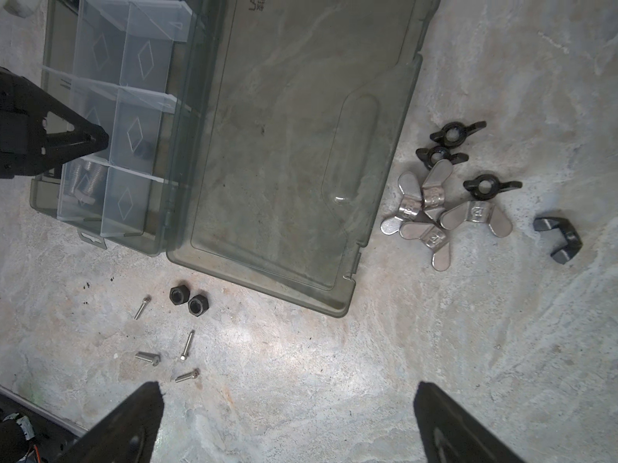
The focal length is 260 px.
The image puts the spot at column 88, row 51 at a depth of 27.3 centimetres.
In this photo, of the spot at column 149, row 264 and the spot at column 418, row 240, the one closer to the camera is the spot at column 418, row 240.
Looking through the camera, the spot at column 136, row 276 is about 32.7 centimetres away.
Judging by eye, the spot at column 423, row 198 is 24.1 centimetres from the camera.
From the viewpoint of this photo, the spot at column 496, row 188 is 23.3 centimetres away.
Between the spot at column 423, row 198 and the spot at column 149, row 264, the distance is 32.6 centimetres.
